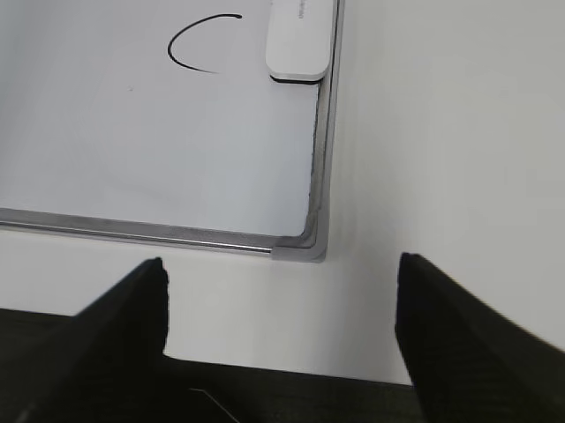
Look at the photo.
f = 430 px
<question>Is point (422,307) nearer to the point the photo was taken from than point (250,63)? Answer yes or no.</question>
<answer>Yes</answer>
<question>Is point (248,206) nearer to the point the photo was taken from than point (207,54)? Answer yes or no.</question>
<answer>Yes</answer>
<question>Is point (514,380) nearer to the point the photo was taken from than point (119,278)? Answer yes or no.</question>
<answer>Yes</answer>
